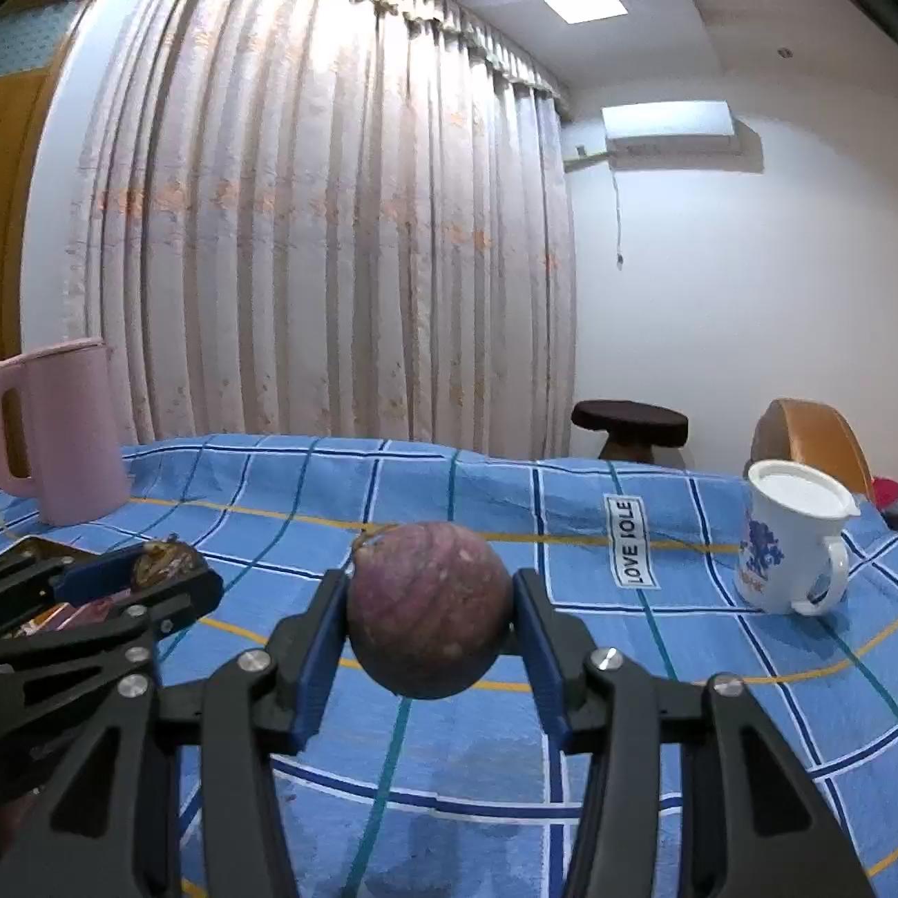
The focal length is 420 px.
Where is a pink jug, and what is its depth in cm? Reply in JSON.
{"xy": [77, 481], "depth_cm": 37.6}
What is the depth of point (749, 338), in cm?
175.1
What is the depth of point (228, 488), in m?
0.436
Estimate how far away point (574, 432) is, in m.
2.492
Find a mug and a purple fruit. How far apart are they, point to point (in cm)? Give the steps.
Mug: at (779, 578), depth ≈ 22.4 cm
Purple fruit: at (430, 593), depth ≈ 9.6 cm
Gap in the image plane ≈ 26.3 cm
Depth gap = 22.4 - 9.6 = 12.8 cm
Total distance = √(gap in the image plane² + depth gap²) = √(26.3² + 12.8²) = 29.2 cm
